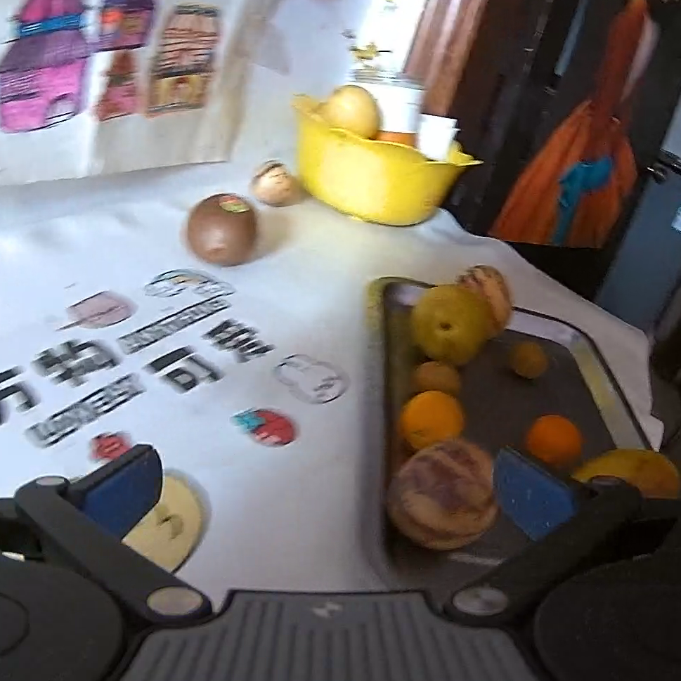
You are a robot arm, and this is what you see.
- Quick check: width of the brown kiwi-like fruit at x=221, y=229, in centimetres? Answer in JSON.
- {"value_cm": 5.5}
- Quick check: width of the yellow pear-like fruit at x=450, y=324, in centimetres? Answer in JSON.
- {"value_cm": 5.3}
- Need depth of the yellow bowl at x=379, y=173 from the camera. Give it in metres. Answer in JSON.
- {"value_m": 0.505}
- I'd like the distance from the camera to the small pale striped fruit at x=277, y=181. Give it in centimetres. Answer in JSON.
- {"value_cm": 51.1}
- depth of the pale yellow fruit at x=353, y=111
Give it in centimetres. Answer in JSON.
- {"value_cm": 46.8}
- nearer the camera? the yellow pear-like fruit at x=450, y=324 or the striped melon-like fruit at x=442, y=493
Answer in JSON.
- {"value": "striped melon-like fruit"}
